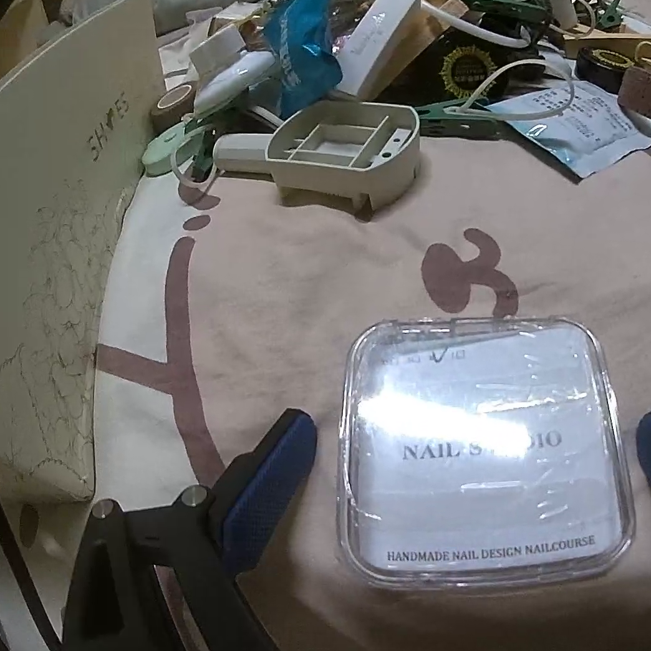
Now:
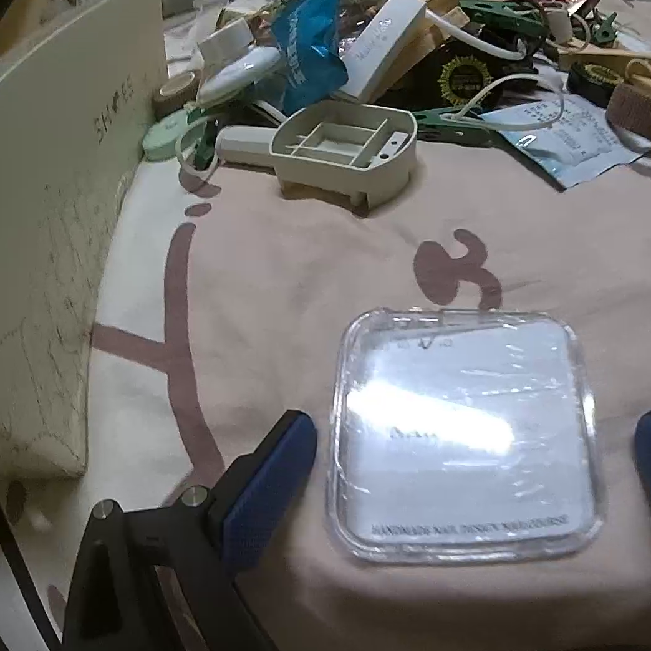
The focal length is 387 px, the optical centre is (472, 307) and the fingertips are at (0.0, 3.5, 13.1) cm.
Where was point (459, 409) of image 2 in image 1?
[476, 426]
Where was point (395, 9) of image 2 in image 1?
[389, 2]
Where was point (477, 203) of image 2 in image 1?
[487, 200]
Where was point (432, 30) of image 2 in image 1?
[429, 22]
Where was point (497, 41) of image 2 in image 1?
[499, 29]
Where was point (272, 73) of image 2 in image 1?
[267, 78]
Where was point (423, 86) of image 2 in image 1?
[425, 79]
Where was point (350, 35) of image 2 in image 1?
[345, 33]
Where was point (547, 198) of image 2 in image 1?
[562, 191]
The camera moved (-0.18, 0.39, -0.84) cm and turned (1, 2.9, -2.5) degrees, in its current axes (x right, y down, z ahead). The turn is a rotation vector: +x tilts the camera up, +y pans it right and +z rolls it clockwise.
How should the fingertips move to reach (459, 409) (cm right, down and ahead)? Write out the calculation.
Same point in image 1: (476, 426)
Lens distortion: small
Without the rotation = (476, 426) rotated by (-1, -2.9, 2.5) degrees = (451, 433)
Parallax in y = 433 - 409 = 24 px
Pixels from centre = 433 - 307 = 126 px
Depth = (focal length × move down - pixels from centre × move ahead) / parallax = (387 × 0.39 - 126 × (-0.84)) / 24 = (150.93 - (-105.84)) / 24 = 256.77 / 24 = 10.7 cm
Right of the camera = (x - centre x) × depth / focal length = (459 - 472) × 10.7 / 387 = -0.4 cm
Down from the camera = (y - centre y) × depth / focal length = (409 - 307) × 10.7 / 387 = 2.8 cm
From the fingertips = (right, down, depth) - fingertips = (-0.4, 2.8, 10.7) - (0.0, 3.5, 13.1) = (-0.4, -0.7, -2.4) cm
Would the fingertips close on that exact spot? maybe
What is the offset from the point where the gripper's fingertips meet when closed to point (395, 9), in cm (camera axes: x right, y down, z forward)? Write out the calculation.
Same point in image 1: (389, 2)
Lens distortion: too large to triangulate
Depth ≈ 13.6 cm
Right of the camera ≈ -3.5 cm
Down from the camera ≈ -13.7 cm
From the fingertips = (right, down, depth) - fingertips = (-3.5, -13.7, 13.6) - (0.0, 3.5, 13.1) = (-3.5, -17.2, 0.5) cm
Would the fingertips close on that exact spot? no
